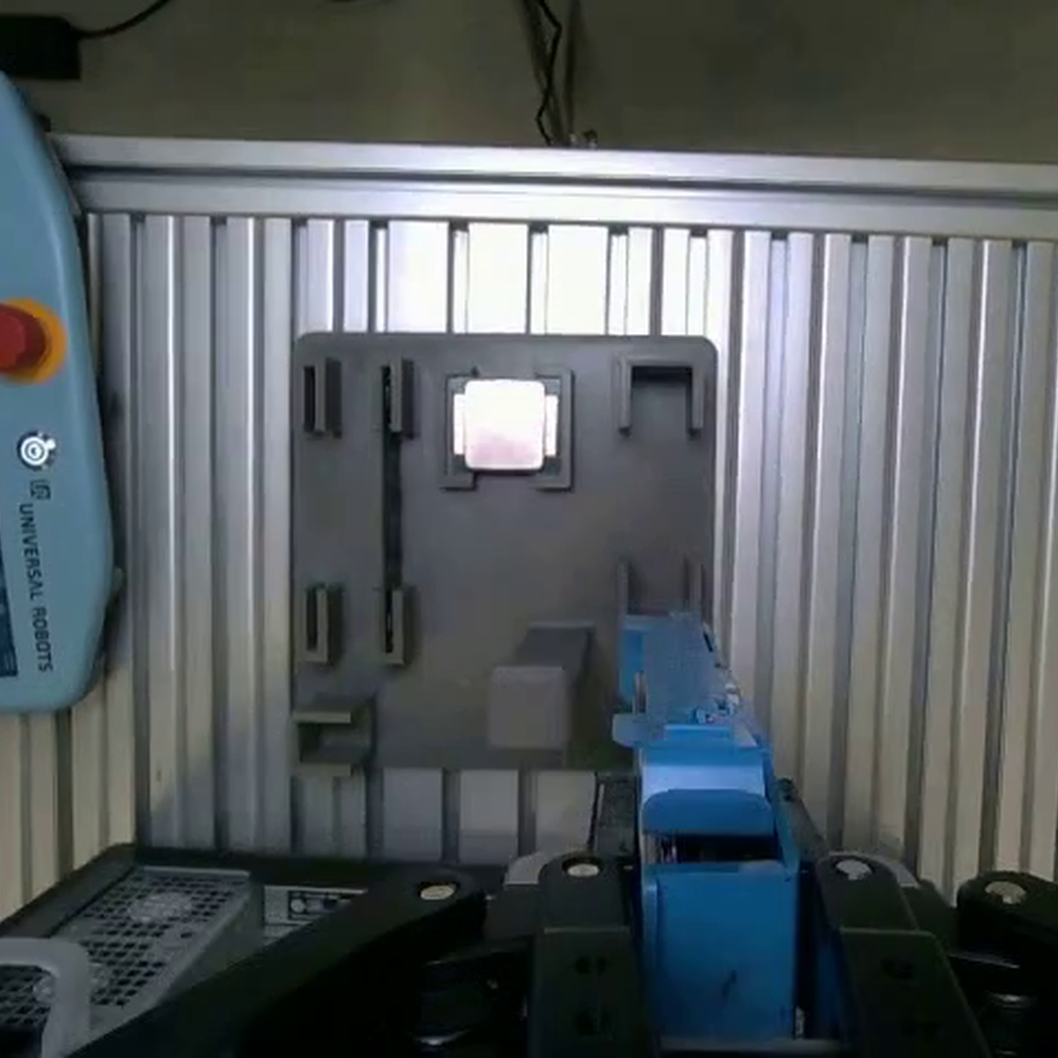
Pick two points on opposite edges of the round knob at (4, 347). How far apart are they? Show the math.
True size ≈ 2.8 cm
Opposite edges: (4, 305), (4, 371)
Size in the image = 371 - 305 = 66 px
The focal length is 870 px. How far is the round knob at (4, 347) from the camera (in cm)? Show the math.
Distance = focal length * true size / size in the image = 870 * 2.8 / 66 = 36.9 cm
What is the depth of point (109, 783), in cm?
43.8
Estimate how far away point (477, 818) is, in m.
0.44
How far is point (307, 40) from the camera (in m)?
1.21
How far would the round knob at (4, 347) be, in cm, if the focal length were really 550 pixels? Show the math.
Distance = focal length * true size / size in the image = 550 * 2.8 / 66 = 23.3 cm
